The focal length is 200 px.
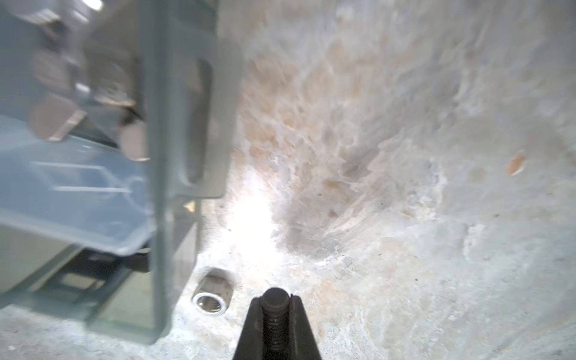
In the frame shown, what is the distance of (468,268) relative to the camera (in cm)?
12.3

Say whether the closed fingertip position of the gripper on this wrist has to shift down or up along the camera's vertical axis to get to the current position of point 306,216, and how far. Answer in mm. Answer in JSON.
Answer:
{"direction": "up", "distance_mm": 38}

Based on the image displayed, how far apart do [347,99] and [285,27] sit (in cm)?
3.7

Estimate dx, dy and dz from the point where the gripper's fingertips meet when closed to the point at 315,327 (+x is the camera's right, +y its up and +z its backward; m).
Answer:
(0.031, -0.048, -0.065)

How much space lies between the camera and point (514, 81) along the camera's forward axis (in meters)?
0.082

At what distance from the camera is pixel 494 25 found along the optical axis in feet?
0.246

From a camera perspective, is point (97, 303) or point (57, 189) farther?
point (97, 303)

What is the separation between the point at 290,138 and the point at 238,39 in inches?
1.71

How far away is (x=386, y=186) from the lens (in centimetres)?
10.5

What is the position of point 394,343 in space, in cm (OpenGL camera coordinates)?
(9.3, -11.1, -16.0)

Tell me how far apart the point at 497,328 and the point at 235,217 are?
0.200m

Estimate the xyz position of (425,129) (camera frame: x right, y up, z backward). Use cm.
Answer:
(6.8, 2.8, -9.2)

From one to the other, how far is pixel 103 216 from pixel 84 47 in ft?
0.163

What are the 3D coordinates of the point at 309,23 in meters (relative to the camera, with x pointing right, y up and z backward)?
(0.012, 0.062, -0.079)

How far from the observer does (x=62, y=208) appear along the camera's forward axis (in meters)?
0.062

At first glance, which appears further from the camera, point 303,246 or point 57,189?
point 303,246

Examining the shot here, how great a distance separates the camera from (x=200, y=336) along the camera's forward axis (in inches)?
6.97

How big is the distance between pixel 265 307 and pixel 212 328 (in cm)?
12.3

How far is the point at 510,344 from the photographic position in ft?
0.489

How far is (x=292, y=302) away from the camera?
8.4cm

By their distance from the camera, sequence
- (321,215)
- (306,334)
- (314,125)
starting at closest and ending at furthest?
(306,334)
(314,125)
(321,215)

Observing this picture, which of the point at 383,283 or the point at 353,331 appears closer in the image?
the point at 383,283

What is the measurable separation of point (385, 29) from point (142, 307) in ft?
0.525

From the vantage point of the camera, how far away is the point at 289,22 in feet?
0.260

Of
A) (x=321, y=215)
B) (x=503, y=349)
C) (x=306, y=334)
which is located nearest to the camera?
(x=306, y=334)

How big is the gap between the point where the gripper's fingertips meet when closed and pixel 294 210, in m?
0.048

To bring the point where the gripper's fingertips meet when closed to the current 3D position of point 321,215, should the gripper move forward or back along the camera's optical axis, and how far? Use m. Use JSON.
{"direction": "forward", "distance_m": 0.021}
